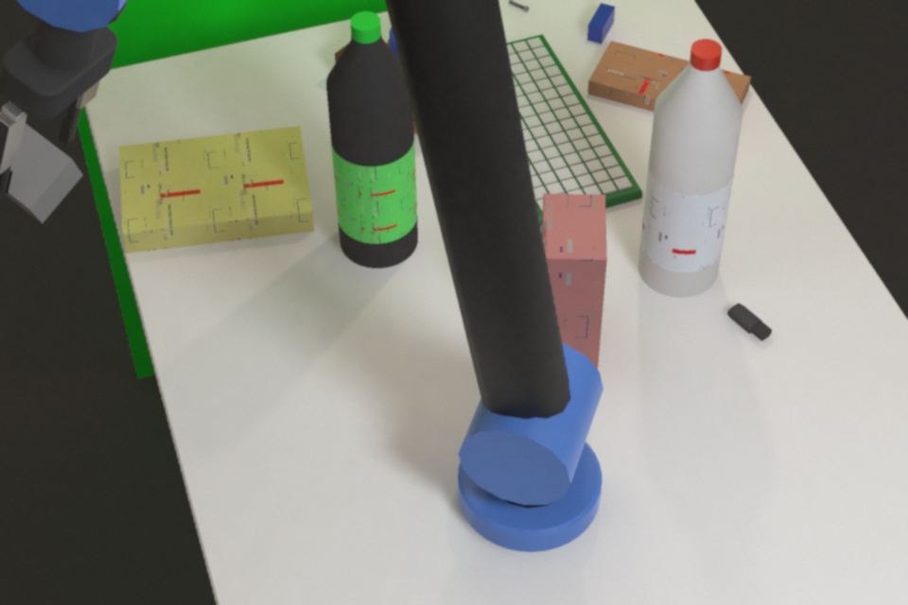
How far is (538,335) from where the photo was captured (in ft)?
4.747

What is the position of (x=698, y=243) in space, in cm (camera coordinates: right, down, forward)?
(25.6, -6.2, 177.1)

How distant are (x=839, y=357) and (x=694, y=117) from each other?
0.317 meters

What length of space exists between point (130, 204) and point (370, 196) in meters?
0.296

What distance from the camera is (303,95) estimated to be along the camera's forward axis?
6.755 feet

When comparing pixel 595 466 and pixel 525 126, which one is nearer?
pixel 595 466

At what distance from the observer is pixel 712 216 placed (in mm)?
1748

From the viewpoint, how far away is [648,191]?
1761mm

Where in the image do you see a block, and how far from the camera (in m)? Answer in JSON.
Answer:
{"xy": [601, 23], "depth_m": 2.103}

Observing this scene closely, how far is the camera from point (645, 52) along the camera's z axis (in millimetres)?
2072

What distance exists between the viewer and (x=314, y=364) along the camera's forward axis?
69.91 inches

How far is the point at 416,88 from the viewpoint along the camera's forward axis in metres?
1.262

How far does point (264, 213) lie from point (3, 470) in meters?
1.116

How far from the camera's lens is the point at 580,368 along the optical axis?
5.125 ft

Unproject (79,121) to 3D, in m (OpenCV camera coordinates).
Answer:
(-0.547, -0.265, 2.472)

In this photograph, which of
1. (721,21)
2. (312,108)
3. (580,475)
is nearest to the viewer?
(580,475)

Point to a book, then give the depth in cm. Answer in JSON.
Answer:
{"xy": [214, 189], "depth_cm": 190.9}

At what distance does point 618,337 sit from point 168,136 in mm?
605

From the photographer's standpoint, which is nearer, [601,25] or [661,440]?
[661,440]
